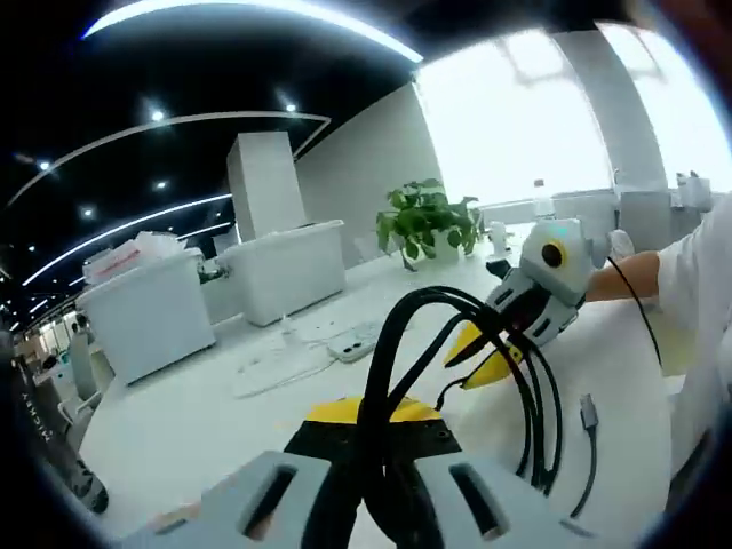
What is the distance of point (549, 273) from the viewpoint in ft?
0.588

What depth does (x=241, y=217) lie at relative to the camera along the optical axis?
2.753 m

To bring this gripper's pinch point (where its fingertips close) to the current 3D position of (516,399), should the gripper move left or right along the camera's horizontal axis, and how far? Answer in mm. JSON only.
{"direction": "right", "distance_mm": 143}

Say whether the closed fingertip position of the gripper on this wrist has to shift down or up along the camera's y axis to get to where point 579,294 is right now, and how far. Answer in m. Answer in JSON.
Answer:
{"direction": "up", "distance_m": 0.036}

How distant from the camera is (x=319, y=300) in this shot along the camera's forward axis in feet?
2.540

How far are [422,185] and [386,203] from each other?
2.310 metres

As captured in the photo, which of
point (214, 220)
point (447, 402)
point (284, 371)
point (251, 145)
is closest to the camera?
point (447, 402)

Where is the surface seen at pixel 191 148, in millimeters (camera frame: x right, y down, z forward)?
(-2653, -1895, 2352)

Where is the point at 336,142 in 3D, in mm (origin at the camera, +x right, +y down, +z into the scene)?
(-594, -2151, 3348)

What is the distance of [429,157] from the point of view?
7.974ft

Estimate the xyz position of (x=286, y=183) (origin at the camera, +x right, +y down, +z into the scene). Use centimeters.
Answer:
(-113.0, -122.2, 278.8)

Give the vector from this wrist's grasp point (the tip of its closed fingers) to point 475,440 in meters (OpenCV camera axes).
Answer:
(0.089, 0.089, 0.035)

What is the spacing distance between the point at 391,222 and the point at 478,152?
1867 mm

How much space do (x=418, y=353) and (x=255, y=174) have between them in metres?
2.983

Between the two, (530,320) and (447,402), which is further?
(447,402)

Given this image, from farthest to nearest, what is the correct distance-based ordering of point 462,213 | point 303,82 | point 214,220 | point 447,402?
point 214,220 > point 303,82 > point 462,213 > point 447,402

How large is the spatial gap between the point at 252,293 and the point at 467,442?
618 millimetres

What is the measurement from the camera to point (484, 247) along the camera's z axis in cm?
96.6

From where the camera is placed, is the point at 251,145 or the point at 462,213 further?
the point at 251,145

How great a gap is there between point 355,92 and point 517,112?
6.597 ft

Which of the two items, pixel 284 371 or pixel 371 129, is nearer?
pixel 284 371

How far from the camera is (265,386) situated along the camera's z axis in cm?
32.5

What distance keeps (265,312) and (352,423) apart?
0.637 m

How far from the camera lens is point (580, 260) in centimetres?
15.1

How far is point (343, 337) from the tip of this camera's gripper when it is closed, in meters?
0.294

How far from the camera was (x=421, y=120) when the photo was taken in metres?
2.320

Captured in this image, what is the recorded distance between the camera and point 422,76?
2067 millimetres
